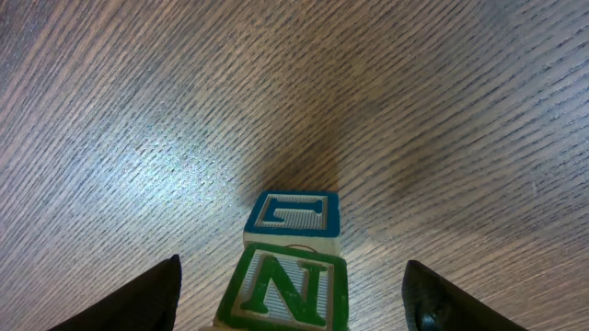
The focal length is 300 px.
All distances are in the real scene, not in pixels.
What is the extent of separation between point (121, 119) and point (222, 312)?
0.09 m

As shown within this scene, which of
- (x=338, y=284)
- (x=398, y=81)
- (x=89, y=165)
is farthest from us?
(x=89, y=165)

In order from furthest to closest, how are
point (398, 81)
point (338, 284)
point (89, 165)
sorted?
point (89, 165)
point (398, 81)
point (338, 284)

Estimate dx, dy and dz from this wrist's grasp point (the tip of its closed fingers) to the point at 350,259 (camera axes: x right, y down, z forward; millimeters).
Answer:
(25, 5, 30)

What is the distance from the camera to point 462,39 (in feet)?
0.30

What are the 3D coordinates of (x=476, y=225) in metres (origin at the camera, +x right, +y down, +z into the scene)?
(0.070, 0.023, 0.112)

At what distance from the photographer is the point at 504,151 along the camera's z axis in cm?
10.1

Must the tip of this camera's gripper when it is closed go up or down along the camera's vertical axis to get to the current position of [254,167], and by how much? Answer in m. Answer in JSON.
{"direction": "up", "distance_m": 0.034}

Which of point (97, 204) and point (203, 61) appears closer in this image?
point (203, 61)

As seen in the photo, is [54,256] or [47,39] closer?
[47,39]

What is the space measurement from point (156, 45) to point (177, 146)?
0.04m

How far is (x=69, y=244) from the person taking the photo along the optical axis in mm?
142

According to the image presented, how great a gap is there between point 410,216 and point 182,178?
0.09 metres

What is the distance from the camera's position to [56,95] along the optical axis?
11.5 centimetres

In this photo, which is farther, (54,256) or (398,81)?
(54,256)

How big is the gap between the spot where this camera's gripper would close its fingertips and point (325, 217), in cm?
2.1

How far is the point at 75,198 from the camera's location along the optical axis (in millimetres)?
132

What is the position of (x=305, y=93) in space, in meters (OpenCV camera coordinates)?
(0.005, -0.025, 0.103)

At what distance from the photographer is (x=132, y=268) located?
14.2 cm

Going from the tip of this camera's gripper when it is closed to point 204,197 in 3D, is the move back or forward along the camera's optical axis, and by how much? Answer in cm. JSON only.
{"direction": "forward", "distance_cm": 2.8}

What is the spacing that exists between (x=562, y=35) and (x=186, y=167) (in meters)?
0.13

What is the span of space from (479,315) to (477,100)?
0.07 metres

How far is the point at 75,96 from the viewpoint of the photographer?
114mm

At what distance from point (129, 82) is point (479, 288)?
16.0cm

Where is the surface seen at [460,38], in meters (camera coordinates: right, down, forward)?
(0.052, -0.039, 0.091)

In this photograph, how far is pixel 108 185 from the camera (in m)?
0.13

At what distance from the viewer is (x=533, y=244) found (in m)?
0.11
